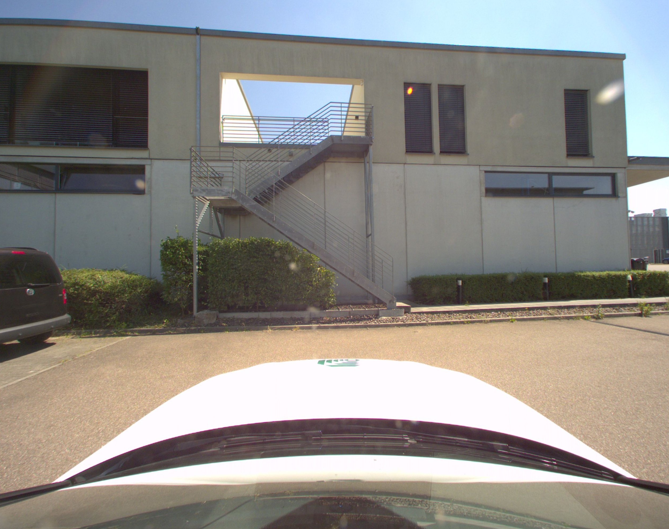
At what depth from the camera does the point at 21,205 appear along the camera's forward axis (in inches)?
323

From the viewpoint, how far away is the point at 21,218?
8206 mm

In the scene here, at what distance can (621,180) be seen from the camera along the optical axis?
9958 millimetres

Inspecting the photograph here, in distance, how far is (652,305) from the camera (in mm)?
7259

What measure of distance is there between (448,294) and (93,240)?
11581 mm

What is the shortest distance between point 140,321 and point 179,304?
1305mm

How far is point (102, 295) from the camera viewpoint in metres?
6.07

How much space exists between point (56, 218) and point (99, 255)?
69.2 inches

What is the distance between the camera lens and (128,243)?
8458 millimetres

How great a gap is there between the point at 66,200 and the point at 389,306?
1068cm

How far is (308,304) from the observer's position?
22.7 ft

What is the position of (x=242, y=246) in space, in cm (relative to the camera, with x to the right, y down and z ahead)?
(-232, -45, 655)

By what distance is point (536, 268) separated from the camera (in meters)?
9.60

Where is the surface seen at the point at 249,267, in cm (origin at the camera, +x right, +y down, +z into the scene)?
(-212, 8, 646)

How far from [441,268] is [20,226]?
13.9 metres

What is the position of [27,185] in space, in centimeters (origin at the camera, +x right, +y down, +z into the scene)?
(-1051, -266, 885)

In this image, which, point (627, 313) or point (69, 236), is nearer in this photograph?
point (627, 313)

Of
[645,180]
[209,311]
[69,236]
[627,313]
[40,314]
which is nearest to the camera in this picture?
[40,314]

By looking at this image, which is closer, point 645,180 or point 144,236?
point 144,236

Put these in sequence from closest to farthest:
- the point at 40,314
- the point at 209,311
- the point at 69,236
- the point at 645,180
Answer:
the point at 40,314 → the point at 209,311 → the point at 69,236 → the point at 645,180

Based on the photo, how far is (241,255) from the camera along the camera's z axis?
642 centimetres

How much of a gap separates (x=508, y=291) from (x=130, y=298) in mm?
10551

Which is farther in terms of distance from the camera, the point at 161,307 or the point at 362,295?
the point at 362,295
